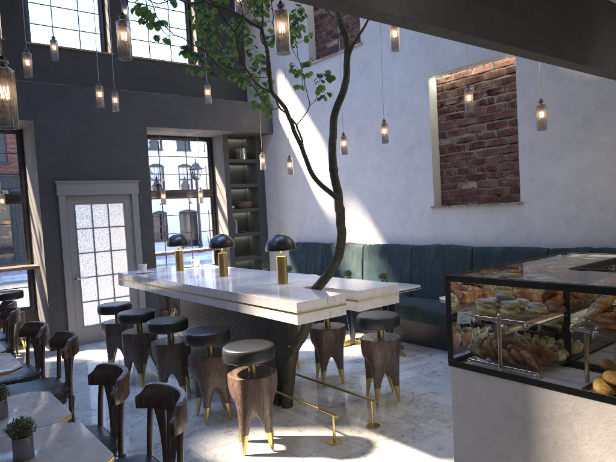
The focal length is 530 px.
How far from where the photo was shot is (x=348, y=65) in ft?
13.0

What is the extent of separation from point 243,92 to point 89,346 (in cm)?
511

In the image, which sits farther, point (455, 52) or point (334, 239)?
point (334, 239)

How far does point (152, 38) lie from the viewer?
348 inches

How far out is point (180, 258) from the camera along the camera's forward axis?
6.02 m

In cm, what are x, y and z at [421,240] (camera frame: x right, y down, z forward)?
(145, 6, 680)

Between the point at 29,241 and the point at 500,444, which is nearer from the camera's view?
the point at 500,444

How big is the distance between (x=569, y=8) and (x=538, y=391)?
2.47 metres

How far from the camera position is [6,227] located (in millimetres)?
7354

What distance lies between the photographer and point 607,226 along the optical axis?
503cm

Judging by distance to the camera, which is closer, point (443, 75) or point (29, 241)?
point (443, 75)

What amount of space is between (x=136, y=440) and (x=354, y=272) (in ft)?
13.6

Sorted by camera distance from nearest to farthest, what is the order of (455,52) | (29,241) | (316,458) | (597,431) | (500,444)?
(597,431)
(500,444)
(316,458)
(455,52)
(29,241)

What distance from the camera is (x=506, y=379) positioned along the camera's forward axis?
2387mm

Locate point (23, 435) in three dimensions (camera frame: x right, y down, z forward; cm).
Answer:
(-110, 77, 207)

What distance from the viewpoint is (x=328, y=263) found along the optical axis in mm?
7992

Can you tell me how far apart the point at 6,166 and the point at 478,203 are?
6.28 m

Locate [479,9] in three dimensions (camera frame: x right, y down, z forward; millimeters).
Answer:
(895, -1182, 2781)

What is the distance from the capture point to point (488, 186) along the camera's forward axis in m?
6.16

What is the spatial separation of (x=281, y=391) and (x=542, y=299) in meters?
2.84

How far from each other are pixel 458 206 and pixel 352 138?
2065 millimetres

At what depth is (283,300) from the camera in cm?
364

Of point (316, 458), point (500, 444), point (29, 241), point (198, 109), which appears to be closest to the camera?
point (500, 444)
